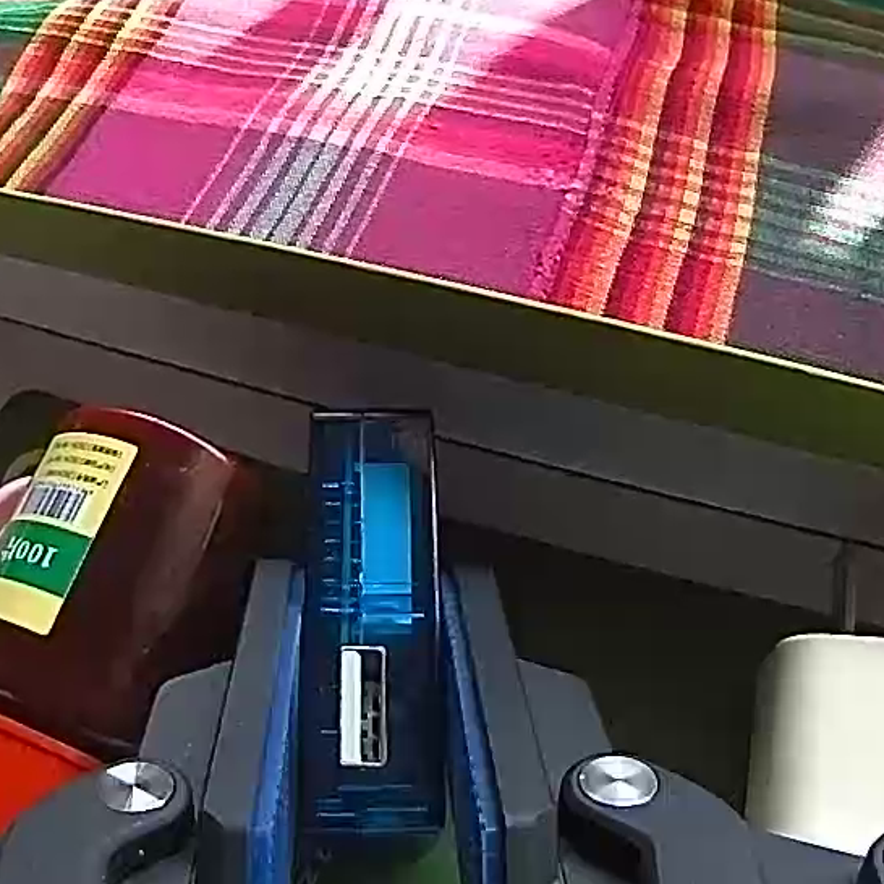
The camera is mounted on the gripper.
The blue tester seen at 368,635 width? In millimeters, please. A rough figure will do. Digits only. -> 15
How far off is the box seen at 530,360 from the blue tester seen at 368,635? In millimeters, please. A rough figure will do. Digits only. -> 39
